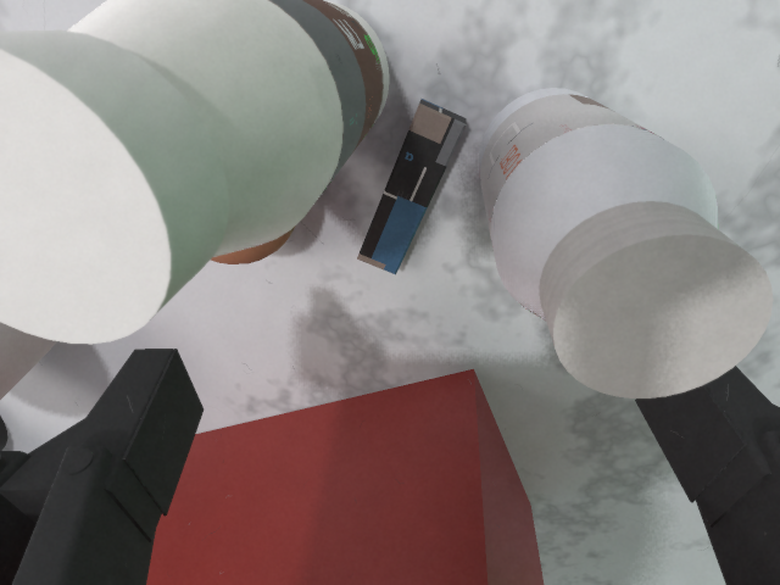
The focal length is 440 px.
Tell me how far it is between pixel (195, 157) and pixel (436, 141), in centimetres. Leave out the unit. 10.6
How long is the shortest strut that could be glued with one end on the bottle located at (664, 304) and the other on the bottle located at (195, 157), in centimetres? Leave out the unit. 3.4
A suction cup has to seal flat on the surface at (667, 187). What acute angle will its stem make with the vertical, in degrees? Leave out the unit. 66
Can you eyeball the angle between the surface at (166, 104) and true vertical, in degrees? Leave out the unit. 0
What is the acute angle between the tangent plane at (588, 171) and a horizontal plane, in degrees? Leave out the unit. 66
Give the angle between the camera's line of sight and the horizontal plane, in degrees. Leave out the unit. 58
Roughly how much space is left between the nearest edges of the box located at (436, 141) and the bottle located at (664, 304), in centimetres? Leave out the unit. 0.8
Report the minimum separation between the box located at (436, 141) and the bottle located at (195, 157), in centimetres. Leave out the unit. 1.0
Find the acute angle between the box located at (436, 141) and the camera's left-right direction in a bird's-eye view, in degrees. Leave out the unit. 68
